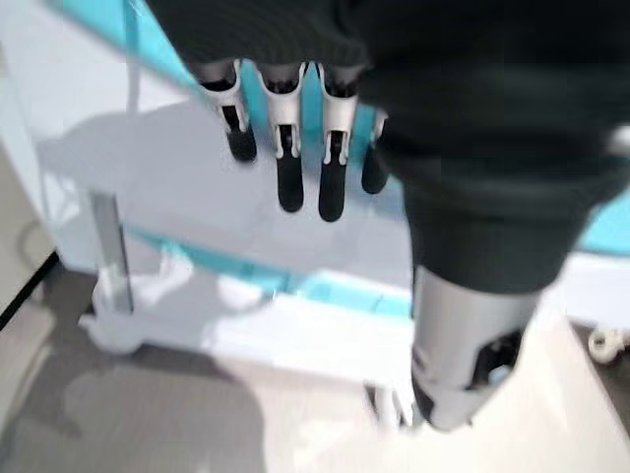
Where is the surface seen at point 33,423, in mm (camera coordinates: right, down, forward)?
(-412, 246, 451)

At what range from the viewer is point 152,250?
260mm

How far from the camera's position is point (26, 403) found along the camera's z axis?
0.461 meters

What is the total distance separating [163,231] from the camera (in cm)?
24.2

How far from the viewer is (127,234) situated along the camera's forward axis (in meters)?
0.250

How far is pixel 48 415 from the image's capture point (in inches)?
18.28

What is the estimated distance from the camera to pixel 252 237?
235 mm

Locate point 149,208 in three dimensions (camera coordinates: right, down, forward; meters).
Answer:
(-0.121, -0.038, 0.228)

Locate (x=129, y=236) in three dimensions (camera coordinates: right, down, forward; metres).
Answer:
(-0.150, -0.019, 0.252)

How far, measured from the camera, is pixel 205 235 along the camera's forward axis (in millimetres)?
239

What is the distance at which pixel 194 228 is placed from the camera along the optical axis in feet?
0.772

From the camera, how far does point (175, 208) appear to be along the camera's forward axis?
0.225m
